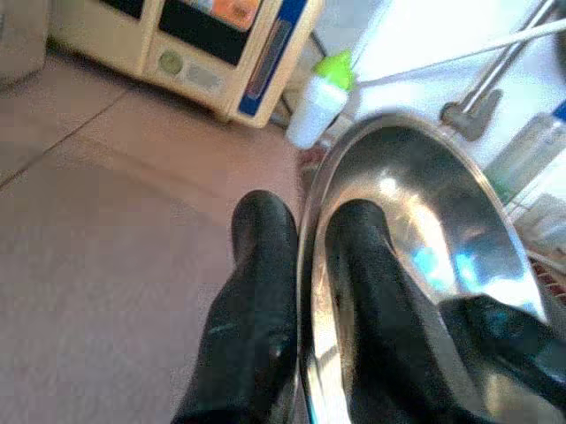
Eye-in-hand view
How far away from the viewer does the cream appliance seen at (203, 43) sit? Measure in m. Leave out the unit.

0.300

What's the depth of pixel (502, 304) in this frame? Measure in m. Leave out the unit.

0.197

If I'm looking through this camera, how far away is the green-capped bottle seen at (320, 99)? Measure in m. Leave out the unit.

0.389

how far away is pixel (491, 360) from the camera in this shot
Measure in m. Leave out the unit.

0.189

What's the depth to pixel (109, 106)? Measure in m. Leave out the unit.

0.293

